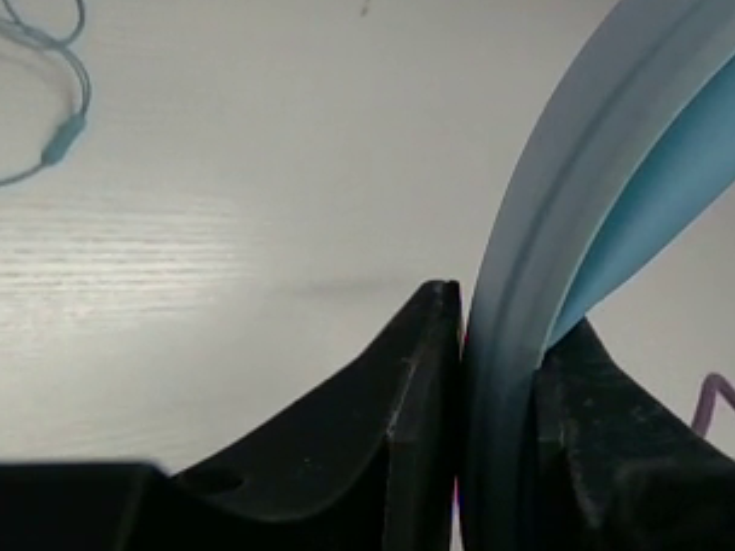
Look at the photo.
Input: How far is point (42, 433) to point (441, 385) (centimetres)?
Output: Best guess: 34.2 centimetres.
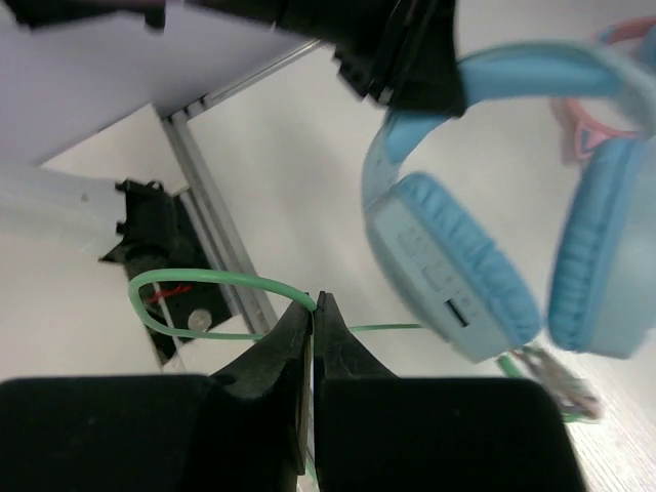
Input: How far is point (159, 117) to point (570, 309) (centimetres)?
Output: Best guess: 61.8 centimetres.
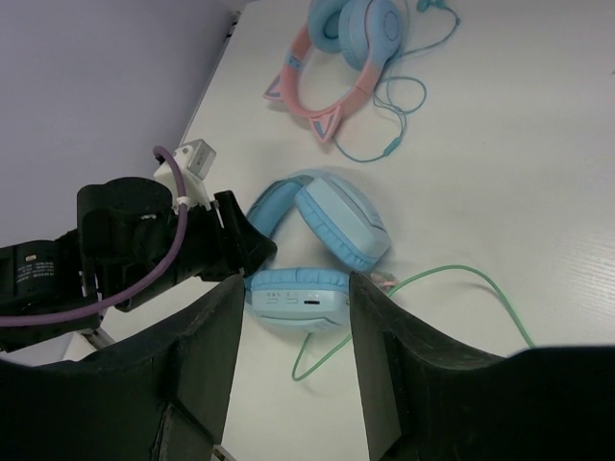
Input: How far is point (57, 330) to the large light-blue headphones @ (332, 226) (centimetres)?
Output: Best guess: 25.0 centimetres.
